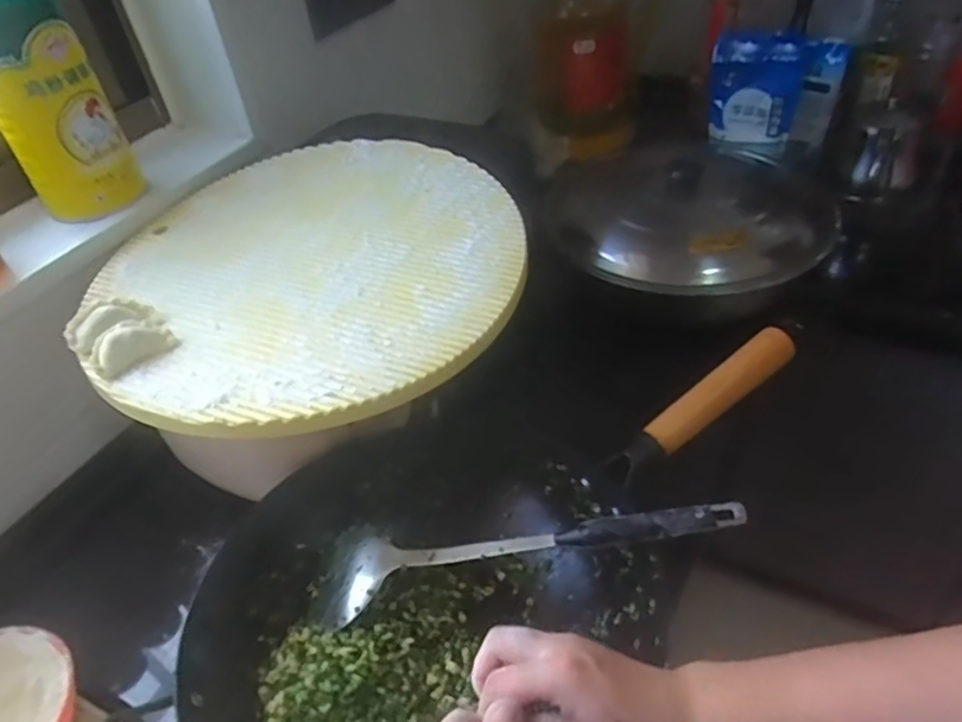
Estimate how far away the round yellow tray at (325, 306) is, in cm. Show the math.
Edges: (88, 380), (517, 209)
True span across the line of sight ≈ 41.7 cm
Span in the image = √((517 − 88)² + (380 − 209)²) = 462 px
Focal length ≈ 680 px
Depth = focal length × true span ÷ span in the image = 680 × 41.7 ÷ 462 = 61.4 cm
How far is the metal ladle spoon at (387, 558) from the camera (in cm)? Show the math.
Edges: (309, 615), (741, 503)
True span across the line of sight ≈ 34.0 cm
Span in the image = √((741 − 309)² + (615 − 503)²) = 446 px
Depth = focal length × true span ÷ span in the image = 680 × 34.0 ÷ 446 = 51.8 cm
